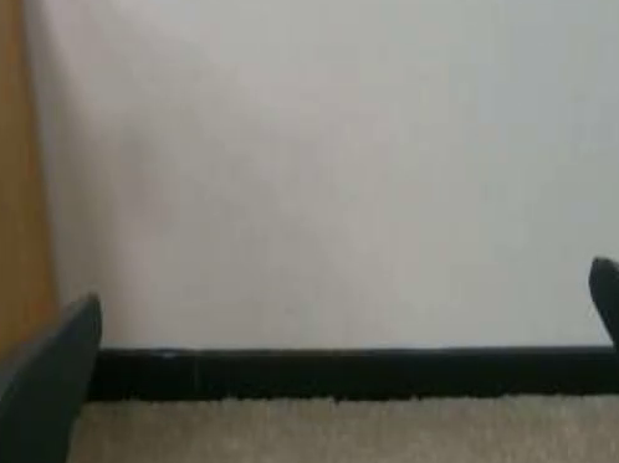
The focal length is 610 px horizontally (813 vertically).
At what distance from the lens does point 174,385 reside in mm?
721

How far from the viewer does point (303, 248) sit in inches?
26.64

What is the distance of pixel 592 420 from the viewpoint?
714mm

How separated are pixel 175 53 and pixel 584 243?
0.472 m

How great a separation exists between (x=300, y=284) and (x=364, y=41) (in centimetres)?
21.6

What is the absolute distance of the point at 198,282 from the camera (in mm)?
687

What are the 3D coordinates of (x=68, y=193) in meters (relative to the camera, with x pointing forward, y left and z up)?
(0.651, 0.259, 0.032)

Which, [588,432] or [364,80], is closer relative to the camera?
[364,80]

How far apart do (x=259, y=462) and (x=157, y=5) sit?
37.4 centimetres

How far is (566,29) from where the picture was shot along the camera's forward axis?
60.9cm

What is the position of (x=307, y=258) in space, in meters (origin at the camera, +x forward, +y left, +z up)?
(0.681, 0.002, -0.023)

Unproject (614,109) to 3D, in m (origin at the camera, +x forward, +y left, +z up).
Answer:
(0.636, -0.319, 0.096)

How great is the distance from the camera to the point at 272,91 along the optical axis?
24.46 inches

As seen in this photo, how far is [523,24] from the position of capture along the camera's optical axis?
23.88 inches

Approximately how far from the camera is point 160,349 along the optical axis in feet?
2.341

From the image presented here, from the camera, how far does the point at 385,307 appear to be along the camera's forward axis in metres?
0.702

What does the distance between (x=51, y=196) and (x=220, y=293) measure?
0.200 meters

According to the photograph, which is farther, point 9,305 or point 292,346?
point 292,346

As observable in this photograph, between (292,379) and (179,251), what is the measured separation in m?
0.176

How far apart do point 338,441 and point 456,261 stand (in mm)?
202

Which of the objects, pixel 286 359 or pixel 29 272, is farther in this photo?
pixel 286 359
